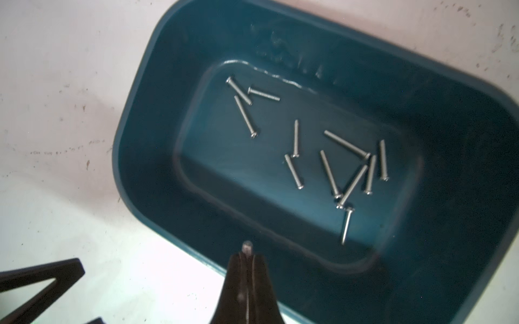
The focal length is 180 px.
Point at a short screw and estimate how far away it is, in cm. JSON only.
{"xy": [251, 90], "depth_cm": 18.0}
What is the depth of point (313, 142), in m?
0.175
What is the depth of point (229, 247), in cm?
14.6
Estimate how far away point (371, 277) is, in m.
0.160
